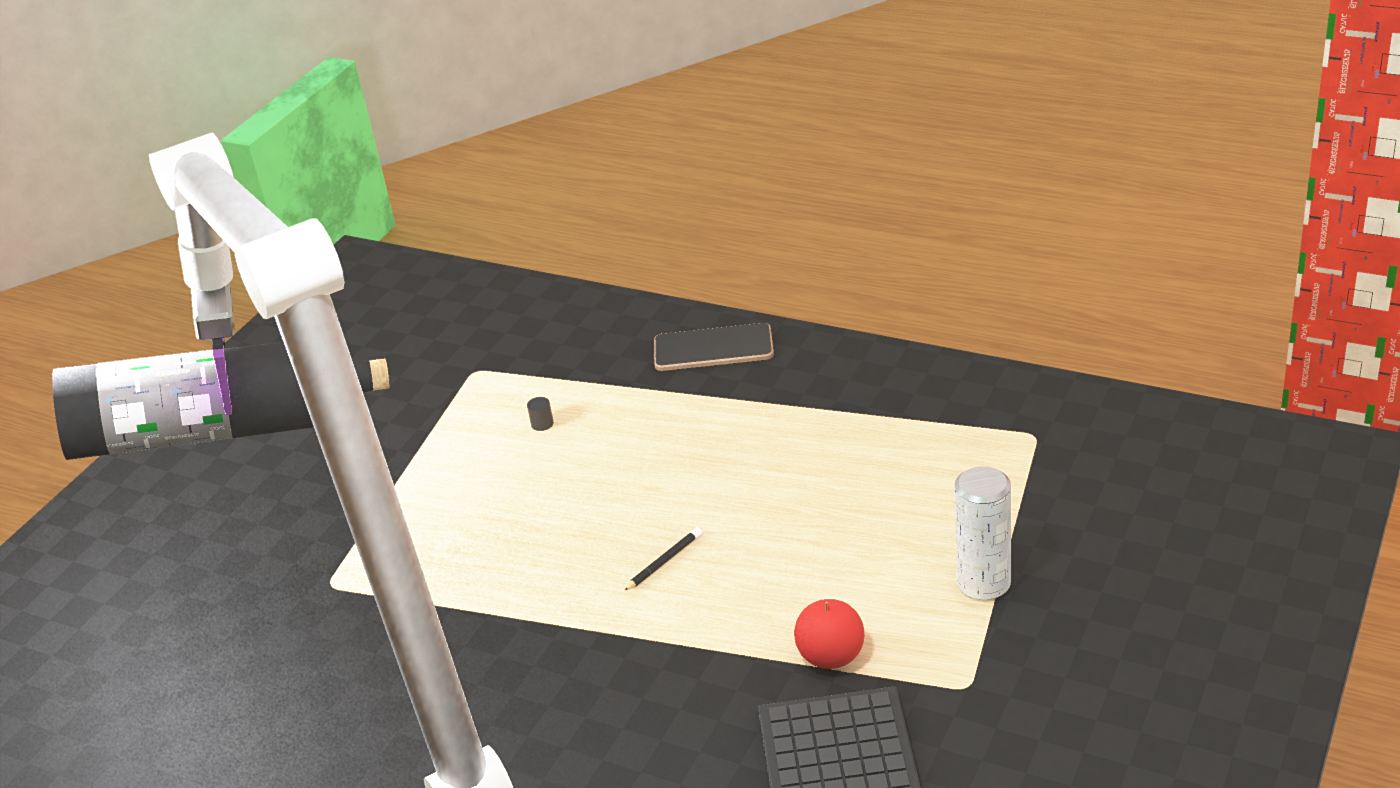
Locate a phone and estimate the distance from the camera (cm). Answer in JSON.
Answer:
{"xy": [713, 346], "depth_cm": 208.9}

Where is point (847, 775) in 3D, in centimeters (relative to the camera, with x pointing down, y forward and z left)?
(33.7, 153.9, -13.0)

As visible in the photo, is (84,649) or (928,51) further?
(928,51)

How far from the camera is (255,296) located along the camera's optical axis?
1.18 m

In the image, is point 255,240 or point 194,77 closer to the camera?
point 255,240

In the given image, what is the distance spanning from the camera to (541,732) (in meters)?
1.64

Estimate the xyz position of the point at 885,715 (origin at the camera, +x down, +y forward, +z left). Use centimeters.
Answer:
(29.3, 158.9, -16.9)

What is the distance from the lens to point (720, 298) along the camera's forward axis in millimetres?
3581

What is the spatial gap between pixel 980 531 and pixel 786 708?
0.25m

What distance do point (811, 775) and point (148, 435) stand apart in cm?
70.1

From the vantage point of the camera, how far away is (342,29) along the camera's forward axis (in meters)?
3.96

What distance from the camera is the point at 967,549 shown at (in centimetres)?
167.8

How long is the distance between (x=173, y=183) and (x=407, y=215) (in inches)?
98.02

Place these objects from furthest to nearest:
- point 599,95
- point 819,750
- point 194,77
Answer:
point 599,95 → point 194,77 → point 819,750

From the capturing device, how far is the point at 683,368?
207.2 cm

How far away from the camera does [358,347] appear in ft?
7.16

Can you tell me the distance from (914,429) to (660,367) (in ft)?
1.06

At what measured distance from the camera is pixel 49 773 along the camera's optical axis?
1665 mm

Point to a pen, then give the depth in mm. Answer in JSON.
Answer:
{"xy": [664, 558], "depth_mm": 1800}
